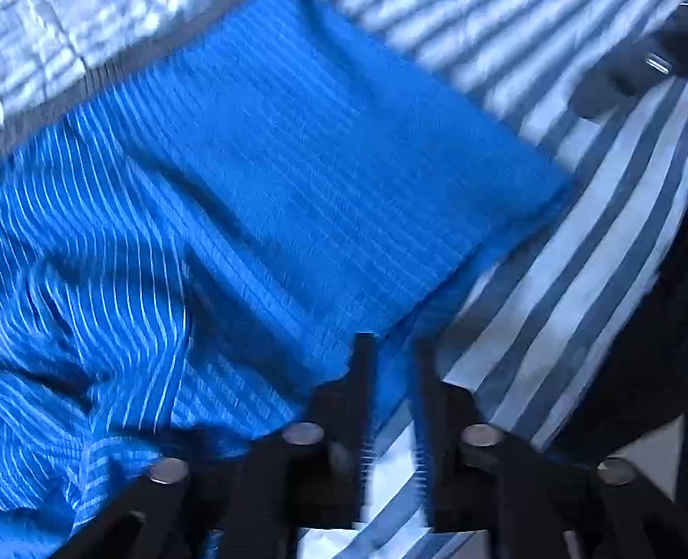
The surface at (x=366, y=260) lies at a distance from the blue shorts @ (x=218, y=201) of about 6.2cm.
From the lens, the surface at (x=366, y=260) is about 15.9cm away.
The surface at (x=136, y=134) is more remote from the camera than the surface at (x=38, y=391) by 4.1cm.
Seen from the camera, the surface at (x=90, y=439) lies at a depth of 13.2cm.
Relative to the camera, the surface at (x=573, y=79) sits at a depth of 21.7cm.
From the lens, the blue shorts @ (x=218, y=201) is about 16.6cm away.
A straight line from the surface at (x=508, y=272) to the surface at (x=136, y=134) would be 17.7cm long.
